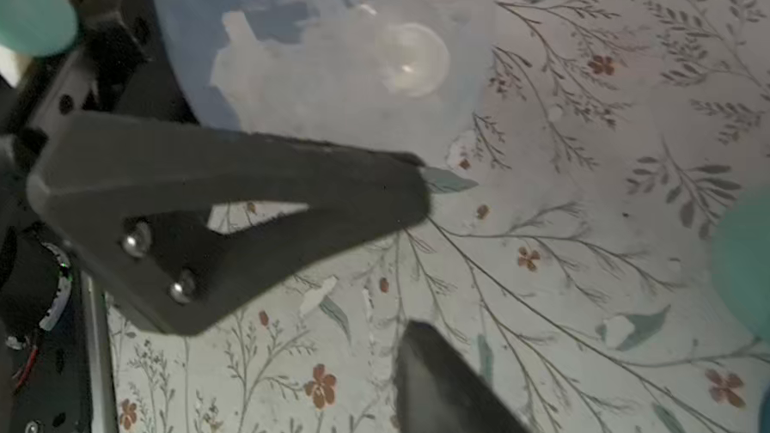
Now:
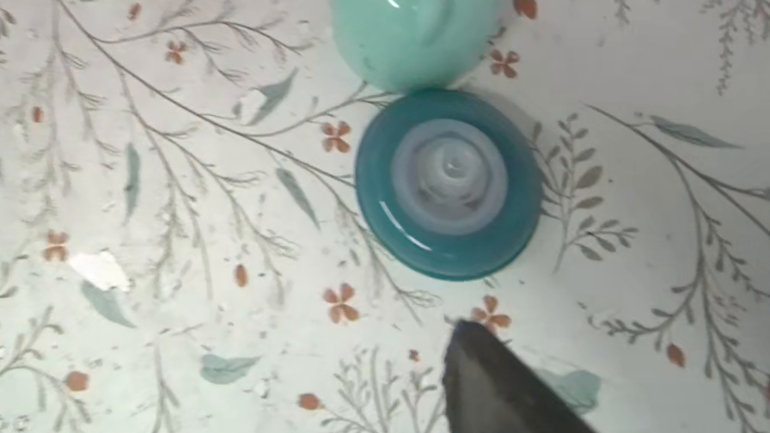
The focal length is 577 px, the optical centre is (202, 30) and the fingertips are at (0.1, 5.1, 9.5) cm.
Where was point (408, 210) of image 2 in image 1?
out of view
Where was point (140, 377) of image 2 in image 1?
out of view
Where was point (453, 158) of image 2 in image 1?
out of view
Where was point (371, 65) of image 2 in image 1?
out of view
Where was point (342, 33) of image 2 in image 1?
[728, 281]
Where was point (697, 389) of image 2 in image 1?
out of view
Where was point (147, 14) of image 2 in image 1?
[496, 217]
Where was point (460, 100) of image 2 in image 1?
out of view
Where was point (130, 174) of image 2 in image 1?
[482, 365]
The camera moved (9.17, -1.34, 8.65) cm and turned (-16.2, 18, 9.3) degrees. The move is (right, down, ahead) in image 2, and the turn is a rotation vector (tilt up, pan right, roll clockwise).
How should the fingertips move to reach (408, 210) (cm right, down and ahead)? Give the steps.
In image 1: out of view, so can't triangulate
Estimated depth ≈ 21.4 cm
Right of the camera ≈ 7.6 cm
Down from the camera ≈ 6.2 cm
From the fingertips = (right, down, depth) − fingertips = (7.6, 6.2, 21.4) − (0.1, 5.1, 9.5) = (7.5, 1.1, 11.9) cm
Between the fingers? no
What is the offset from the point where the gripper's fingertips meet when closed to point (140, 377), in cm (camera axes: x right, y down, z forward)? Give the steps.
In image 1: out of view, so can't triangulate
Estimated depth ≈ 24.4 cm
Right of the camera ≈ -2.6 cm
Down from the camera ≈ 13.7 cm
From the fingertips = (right, down, depth) − fingertips = (-2.6, 13.7, 24.4) − (0.1, 5.1, 9.5) = (-2.7, 8.6, 14.9) cm
Between the fingers? no
